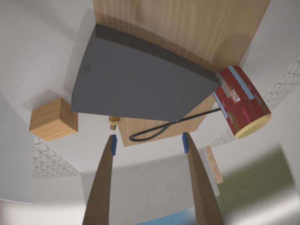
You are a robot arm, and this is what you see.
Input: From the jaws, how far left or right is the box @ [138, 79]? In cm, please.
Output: Left by 1.1 centimeters.
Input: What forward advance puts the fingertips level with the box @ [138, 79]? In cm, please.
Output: About 6.2 centimeters.
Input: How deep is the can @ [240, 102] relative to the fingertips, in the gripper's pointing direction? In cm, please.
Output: About 6.2 centimeters.
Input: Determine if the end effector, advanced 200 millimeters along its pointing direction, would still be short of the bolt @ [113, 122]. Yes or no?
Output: No.
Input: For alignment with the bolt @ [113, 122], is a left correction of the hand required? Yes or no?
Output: Yes.
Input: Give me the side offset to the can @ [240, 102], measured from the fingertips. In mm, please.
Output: Right by 135 millimeters.
